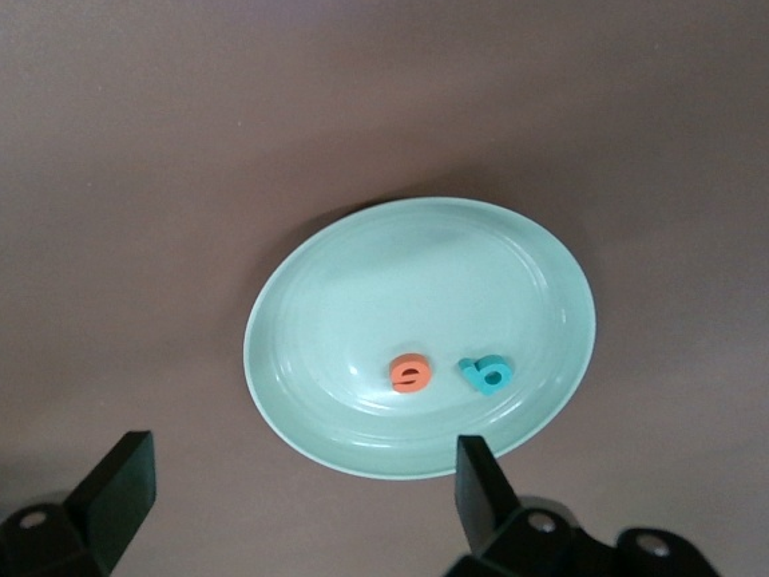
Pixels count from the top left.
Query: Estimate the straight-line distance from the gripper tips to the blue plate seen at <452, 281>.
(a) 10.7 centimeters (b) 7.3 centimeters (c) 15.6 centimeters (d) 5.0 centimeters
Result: (c)
